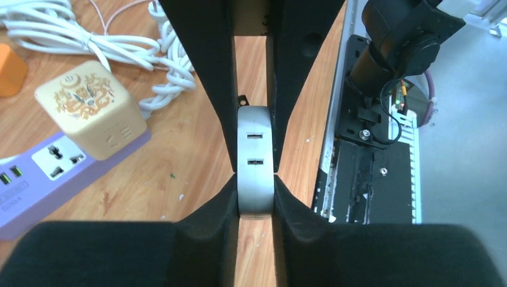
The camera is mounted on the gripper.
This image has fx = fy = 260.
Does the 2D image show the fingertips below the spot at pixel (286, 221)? No.
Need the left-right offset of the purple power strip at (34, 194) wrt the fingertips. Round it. 8 inches left, approximately.
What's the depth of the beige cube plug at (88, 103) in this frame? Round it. 8 inches.
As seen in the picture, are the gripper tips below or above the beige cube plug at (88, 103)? In the picture, the gripper tips are below the beige cube plug at (88, 103).
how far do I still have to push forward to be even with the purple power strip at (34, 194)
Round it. 1 inch.
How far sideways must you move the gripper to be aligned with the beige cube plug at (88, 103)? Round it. Roughly 5 inches left for the beige cube plug at (88, 103).
